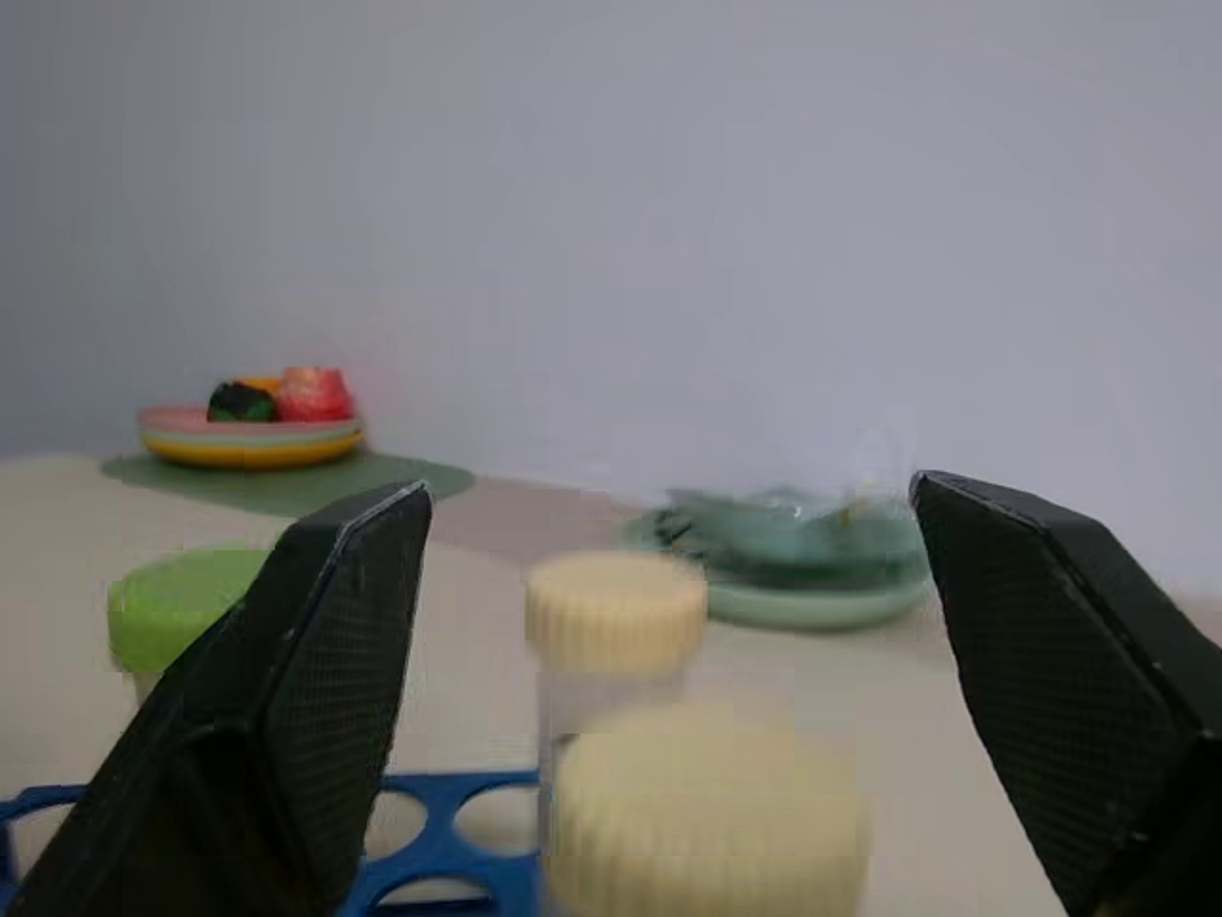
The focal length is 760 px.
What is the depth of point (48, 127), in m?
0.880
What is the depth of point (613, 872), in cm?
7.5
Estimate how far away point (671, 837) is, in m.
0.076
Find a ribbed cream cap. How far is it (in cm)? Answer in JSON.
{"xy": [617, 612], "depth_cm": 12.8}
